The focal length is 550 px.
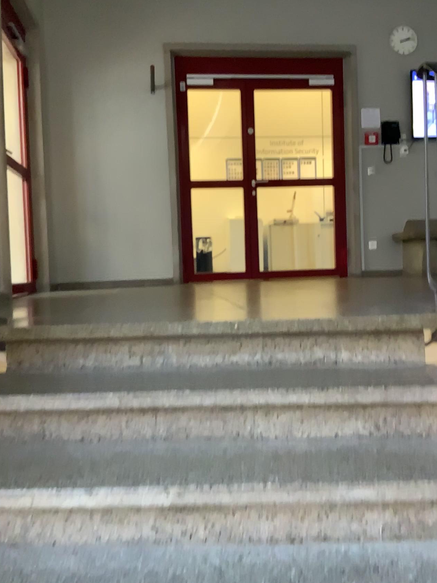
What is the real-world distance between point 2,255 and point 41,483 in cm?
110

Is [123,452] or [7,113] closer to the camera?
[123,452]

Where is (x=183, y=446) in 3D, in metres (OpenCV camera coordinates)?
(-0.10, 0.45, 1.64)

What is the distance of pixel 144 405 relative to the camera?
1756mm

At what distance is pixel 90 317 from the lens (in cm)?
224

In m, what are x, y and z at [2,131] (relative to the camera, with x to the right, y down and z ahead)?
(-0.90, -0.67, 2.31)

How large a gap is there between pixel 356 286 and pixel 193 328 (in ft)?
2.96

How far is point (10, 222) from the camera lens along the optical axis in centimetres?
229

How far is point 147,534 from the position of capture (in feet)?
4.71

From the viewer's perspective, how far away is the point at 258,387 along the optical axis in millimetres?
1805

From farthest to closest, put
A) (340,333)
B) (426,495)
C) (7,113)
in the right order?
1. (7,113)
2. (340,333)
3. (426,495)

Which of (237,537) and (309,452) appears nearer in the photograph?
(237,537)

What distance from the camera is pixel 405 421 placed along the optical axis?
1.70 metres

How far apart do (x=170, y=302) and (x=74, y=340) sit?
2.39 feet

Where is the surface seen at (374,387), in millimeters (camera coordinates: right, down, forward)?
(496, 306, 1765)

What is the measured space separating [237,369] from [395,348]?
56 centimetres

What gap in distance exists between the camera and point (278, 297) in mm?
2510

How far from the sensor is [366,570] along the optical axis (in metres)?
1.27

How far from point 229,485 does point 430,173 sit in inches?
50.9

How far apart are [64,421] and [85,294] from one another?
132 cm

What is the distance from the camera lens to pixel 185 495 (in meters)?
1.45

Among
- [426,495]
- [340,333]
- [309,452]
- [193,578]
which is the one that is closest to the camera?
[193,578]
